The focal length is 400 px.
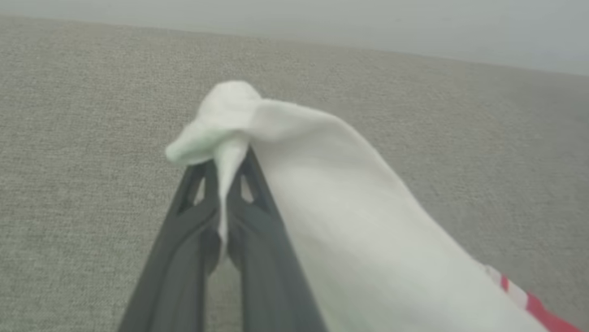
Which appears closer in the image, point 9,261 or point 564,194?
point 9,261

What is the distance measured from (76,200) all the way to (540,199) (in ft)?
0.93

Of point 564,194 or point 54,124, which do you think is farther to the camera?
point 564,194

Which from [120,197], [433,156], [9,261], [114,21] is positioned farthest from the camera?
[114,21]

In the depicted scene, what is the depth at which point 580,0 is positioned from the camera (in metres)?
0.61

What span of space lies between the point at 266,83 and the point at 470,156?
0.511 feet

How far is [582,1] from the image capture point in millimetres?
612

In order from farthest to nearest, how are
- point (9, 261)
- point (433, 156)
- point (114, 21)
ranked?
point (114, 21) → point (433, 156) → point (9, 261)

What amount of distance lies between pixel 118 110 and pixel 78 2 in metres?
0.32

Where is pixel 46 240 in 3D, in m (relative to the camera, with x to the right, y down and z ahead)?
(-0.115, 0.035, 0.176)

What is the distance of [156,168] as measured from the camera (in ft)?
0.73

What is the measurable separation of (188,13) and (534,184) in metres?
0.43

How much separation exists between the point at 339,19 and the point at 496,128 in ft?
0.98

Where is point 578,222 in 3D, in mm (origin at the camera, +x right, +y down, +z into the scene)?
(178, 35, 276)

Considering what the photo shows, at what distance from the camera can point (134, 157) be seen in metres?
0.22

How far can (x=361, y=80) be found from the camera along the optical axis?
342 mm

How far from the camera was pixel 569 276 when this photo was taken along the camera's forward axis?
0.794 feet

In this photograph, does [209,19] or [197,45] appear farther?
[209,19]

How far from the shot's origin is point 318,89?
31.6cm

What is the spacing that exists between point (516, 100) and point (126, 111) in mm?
336

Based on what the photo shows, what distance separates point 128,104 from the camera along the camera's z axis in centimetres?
25.4

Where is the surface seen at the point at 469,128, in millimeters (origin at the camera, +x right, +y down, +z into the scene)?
(133, -30, 324)

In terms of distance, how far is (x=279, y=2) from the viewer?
1.700 ft
